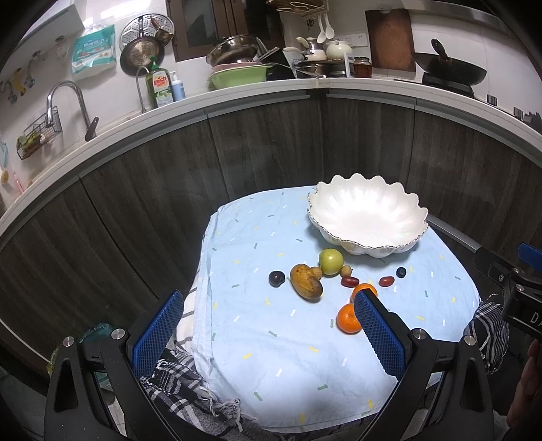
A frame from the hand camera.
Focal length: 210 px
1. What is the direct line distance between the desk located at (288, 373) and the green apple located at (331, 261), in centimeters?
about 20.5 cm
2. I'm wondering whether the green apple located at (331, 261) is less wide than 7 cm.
yes
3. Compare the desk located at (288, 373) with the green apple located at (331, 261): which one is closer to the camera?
the desk
